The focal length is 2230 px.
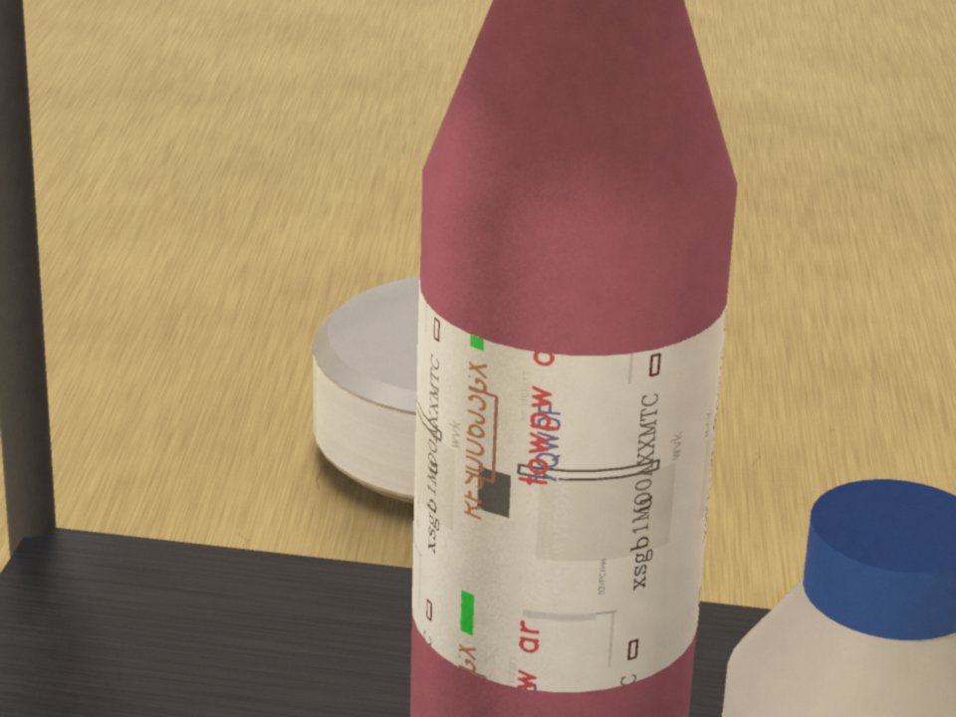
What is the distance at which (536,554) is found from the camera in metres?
0.429

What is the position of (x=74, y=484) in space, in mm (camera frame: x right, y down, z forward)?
(-112, 35, 618)

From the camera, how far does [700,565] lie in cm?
45.4

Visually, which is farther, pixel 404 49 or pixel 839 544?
pixel 404 49

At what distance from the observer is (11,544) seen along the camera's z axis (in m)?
0.566

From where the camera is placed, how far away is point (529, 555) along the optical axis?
430mm

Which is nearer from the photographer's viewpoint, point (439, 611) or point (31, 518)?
point (439, 611)

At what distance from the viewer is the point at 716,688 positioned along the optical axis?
51.4 cm

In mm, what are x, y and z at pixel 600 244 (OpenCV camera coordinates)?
(22, -20, 399)

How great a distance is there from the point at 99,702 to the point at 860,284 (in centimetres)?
34.4

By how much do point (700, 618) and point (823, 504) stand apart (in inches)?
6.59

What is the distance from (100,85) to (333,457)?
1.068 ft

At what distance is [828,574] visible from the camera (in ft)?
1.205

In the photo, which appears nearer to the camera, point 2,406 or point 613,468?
point 613,468

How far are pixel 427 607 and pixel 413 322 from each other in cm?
19.2

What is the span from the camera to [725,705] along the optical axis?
0.389 metres

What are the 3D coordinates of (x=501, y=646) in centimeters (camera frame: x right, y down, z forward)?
(0.5, 5.7, 44.1)

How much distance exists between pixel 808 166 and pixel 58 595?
40.0cm

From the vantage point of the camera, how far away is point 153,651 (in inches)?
20.48

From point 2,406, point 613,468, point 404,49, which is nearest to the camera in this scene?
point 613,468

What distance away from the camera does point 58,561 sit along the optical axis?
55.3 centimetres

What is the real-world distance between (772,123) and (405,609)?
39.9 cm

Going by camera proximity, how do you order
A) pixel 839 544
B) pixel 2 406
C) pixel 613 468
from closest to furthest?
pixel 839 544 → pixel 613 468 → pixel 2 406
